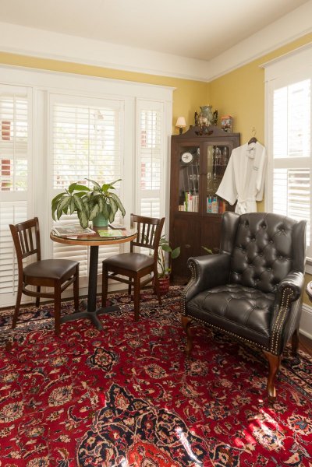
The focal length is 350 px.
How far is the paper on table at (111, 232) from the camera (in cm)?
334.6
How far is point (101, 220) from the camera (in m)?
3.566
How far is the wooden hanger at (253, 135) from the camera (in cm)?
377.1
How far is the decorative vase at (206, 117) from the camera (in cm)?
423.0
